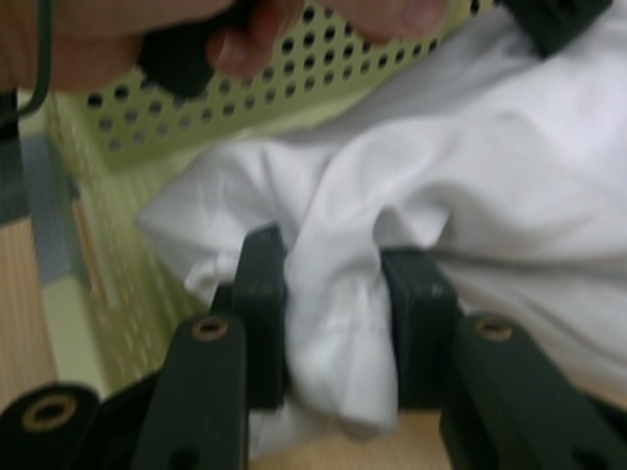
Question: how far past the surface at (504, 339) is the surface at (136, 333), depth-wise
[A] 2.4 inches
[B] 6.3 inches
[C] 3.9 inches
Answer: C

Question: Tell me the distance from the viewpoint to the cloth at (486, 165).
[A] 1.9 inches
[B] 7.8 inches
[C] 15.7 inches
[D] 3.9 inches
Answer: D

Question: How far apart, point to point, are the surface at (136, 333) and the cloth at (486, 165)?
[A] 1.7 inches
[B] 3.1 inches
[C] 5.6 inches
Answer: C

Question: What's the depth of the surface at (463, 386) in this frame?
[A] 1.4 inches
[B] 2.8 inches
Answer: B

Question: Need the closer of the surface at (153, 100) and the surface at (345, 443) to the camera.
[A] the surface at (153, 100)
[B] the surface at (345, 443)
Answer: B

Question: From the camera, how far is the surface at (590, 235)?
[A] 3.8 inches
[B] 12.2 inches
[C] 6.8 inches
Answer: A

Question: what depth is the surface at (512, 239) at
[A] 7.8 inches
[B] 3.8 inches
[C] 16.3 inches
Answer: B

